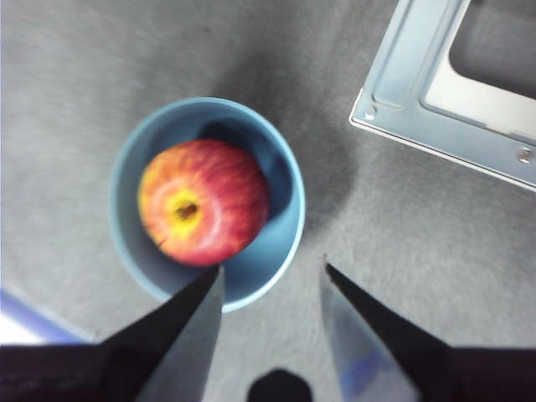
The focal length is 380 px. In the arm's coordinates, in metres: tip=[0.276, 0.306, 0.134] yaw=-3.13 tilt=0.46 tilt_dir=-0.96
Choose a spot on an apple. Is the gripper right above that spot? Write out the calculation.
Apple: pixel (203, 200)
Spot straight below the gripper: (322, 240)
Error right in the picture ≈ -0.054 m
Error up in the picture ≈ 0.026 m
Picture right, in the arm's axes = (cos(yaw), sin(yaw)) = (cos(-3.13), sin(-3.13)) = (-1.000, -0.012)
Picture up, in the arm's axes = (-sin(yaw), cos(yaw)) = (0.012, -1.000)
Move = error right × picture right + error up × picture up = -0.054 × (-1.000, -0.012) + 0.026 × (0.012, -1.000) = (0.054, -0.025) m
Target = tip + move = (0.276, 0.306) + (0.054, -0.025) = (0.330, 0.281) m
Distance to move = √(0.054² + (-0.025)²) = 0.060 m
Lined up (within 0.02 m)? 0.060 ≥ 0.02, so no
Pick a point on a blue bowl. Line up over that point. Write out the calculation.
Blue bowl: pixel (255, 268)
Spot straight below the gripper: (322, 240)
Error right in the picture ≈ -0.037 m
Error up in the picture ≈ -0.017 m
Picture right, in the arm's axes = (cos(yaw), sin(yaw)) = (cos(-3.13), sin(-3.13)) = (-1.000, -0.012)
Picture up, in the arm's axes = (-sin(yaw), cos(yaw)) = (0.012, -1.000)
Move = error right × picture right + error up × picture up = -0.037 × (-1.000, -0.012) + (-0.017) × (0.012, -1.000) = (0.037, 0.017) m
Target = tip + move = (0.276, 0.306) + (0.037, 0.017) = (0.313, 0.323) m
Distance to move = √(0.037² + 0.017²) = 0.041 m
Lined up already (within 0.02 m)? 0.041 ≥ 0.02, so no
